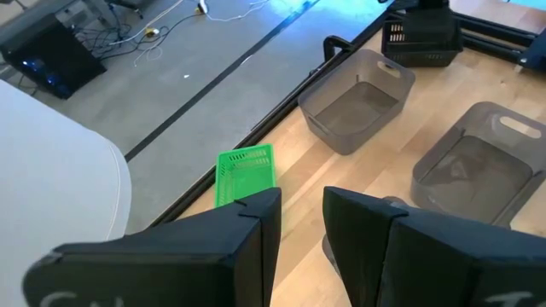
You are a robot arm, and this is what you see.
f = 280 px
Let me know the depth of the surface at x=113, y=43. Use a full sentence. The z-distance from the camera to the surface at x=113, y=43 is 2.62m.
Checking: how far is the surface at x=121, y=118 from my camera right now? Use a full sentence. In this image, the depth of the surface at x=121, y=118 is roughly 2.06m.
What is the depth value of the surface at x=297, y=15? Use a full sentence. The photo places the surface at x=297, y=15 at a depth of 2.22m.
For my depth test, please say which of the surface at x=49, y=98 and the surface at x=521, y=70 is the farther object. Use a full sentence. Between the surface at x=49, y=98 and the surface at x=521, y=70, the greater distance from the camera belongs to the surface at x=49, y=98.
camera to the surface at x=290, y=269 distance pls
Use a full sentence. The depth of the surface at x=290, y=269 is 0.45m.
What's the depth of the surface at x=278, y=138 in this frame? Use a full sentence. Measured from the camera, the surface at x=278, y=138 is 0.60m away.
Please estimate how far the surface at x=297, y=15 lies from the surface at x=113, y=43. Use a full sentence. The distance from the surface at x=297, y=15 to the surface at x=113, y=43 is 1.77m.
